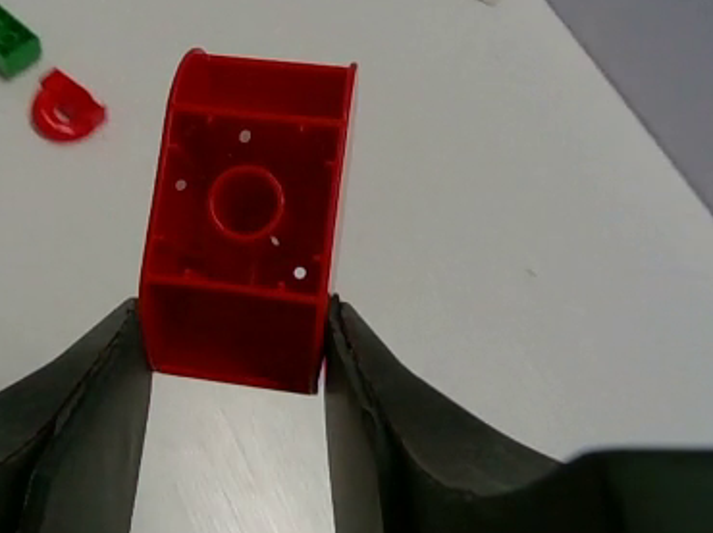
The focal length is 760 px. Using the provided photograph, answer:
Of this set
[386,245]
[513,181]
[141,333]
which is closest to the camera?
[141,333]

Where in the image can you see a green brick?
(0,37)

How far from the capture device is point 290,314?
13.1 cm

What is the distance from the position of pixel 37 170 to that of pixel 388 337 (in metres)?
0.257

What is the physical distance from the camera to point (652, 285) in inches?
22.12

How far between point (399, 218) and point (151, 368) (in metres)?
0.409

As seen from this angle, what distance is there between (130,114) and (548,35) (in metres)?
0.359

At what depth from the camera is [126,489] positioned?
119 millimetres

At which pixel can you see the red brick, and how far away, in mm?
(241, 214), 137 mm

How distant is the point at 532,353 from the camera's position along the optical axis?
1.689 ft

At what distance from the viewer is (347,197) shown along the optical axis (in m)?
0.534

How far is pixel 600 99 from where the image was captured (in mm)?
633

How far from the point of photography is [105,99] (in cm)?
52.0

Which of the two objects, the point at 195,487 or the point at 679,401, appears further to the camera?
the point at 679,401

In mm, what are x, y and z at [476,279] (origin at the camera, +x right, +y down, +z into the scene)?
(81, 9, 529)

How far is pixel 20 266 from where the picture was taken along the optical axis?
451 mm

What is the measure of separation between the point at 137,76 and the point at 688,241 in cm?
42.6

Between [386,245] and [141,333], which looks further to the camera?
[386,245]

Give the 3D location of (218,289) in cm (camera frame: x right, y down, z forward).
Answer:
(-2.4, 0.4, 12.9)
